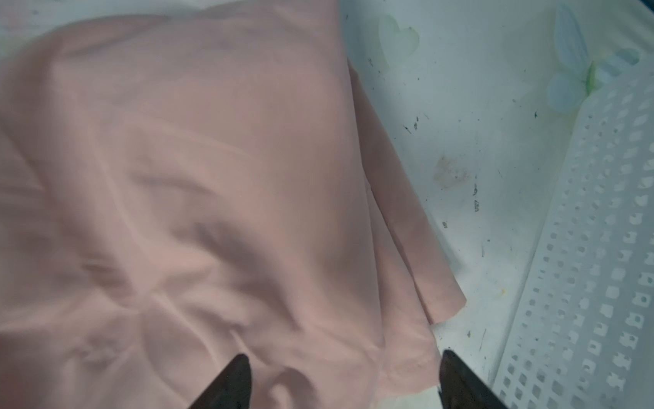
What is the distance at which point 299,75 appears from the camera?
13.5 centimetres

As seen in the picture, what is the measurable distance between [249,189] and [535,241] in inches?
9.58

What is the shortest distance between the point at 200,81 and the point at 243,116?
1.00 inches

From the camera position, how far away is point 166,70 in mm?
133

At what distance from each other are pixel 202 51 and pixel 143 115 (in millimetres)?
41

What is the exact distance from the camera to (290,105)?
5.32 inches

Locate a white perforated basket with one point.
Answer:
[624, 236]

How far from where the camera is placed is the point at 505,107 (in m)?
0.21

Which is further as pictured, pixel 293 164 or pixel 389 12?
pixel 389 12

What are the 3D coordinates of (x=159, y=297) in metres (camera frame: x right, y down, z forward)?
(-0.091, 0.048, 0.145)

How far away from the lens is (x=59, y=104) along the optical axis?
0.449ft

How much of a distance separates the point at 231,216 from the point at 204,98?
55 millimetres

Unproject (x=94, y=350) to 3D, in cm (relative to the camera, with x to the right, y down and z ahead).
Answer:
(-12.6, 7.4, 14.5)

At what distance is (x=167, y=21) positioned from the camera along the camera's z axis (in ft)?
0.51

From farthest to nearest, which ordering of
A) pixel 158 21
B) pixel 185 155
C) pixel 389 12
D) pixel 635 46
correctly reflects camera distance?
pixel 635 46
pixel 389 12
pixel 158 21
pixel 185 155

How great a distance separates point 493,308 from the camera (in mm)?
214

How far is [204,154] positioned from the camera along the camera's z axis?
0.13 meters

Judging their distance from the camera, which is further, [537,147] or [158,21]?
[537,147]
